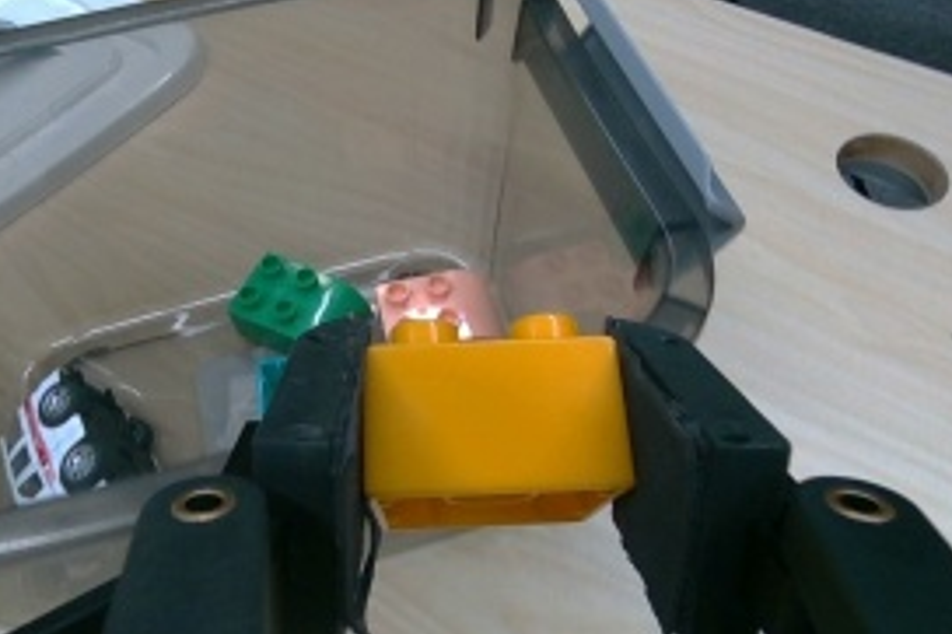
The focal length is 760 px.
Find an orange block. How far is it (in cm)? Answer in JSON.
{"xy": [498, 418], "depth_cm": 9.3}
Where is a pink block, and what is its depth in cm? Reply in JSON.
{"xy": [435, 295], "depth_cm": 29.6}
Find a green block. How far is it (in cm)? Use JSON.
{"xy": [285, 295], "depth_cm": 30.1}
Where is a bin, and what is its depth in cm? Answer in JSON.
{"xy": [593, 68], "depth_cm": 21.0}
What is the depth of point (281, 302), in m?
0.297
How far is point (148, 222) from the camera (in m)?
0.298
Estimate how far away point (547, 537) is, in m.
0.268
